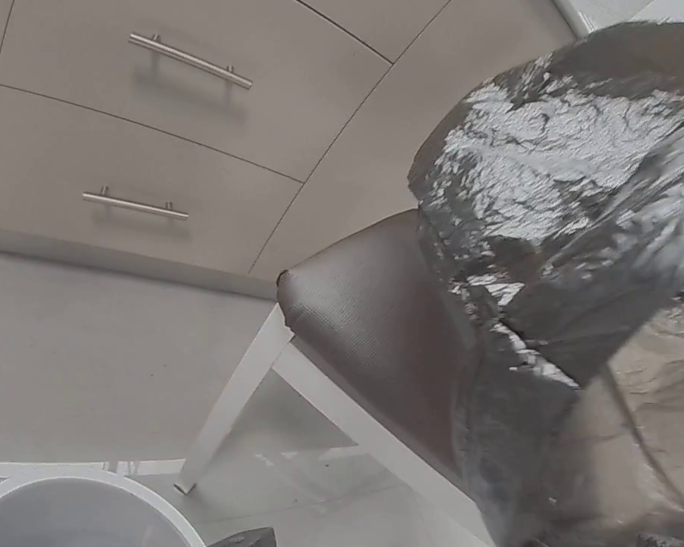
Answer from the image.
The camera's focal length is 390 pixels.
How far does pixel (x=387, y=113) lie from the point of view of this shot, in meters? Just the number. 0.567
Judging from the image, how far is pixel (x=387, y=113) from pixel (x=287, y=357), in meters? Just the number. 0.403
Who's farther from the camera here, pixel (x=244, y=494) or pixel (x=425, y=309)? pixel (x=244, y=494)
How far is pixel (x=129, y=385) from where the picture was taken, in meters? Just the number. 0.597
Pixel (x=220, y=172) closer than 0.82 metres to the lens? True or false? True.
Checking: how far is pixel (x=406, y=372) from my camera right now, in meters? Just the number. 0.273
